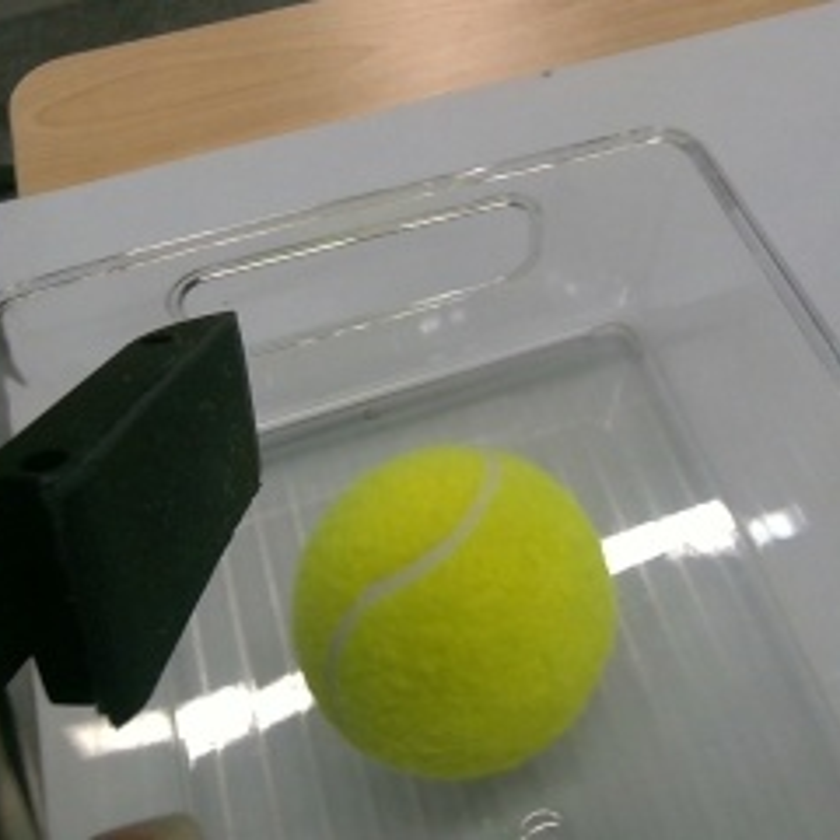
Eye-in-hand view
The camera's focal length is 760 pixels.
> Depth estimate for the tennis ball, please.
13.6 cm
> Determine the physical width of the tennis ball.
6.4 cm
